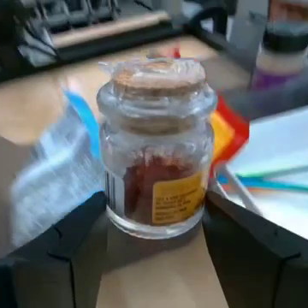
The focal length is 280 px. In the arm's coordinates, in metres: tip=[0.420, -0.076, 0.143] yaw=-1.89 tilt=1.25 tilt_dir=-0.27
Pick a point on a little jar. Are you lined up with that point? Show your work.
Little jar: at (153, 145)
Going straight down, the gripper lands at: (153, 202)
Gap right in the picture ≈ 0.002 m
Gap up in the picture ≈ -0.013 m, ignoring height (the point only appears above the landing spot because of the viewpoint)
Picture right, in the arm's axes = (cos(yaw), sin(yaw)) = (cos(-1.89), sin(-1.89)) = (-0.314, -0.949)
Picture up, in the arm's axes = (-sin(yaw), cos(yaw)) = (0.949, -0.314)
Move = gap right × picture right + gap up × picture up = 0.002 × (-0.314, -0.949) + (-0.013) × (0.949, -0.314) = (-0.013, 0.002) m
Goal = tip + move = (0.420, -0.076) + (-0.013, 0.002) = (0.407, -0.074) m
Distance to move = √((-0.013)² + 0.002²) = 0.013 m
Lined up (within 0.02 m)? 0.013 < 0.02, so yes
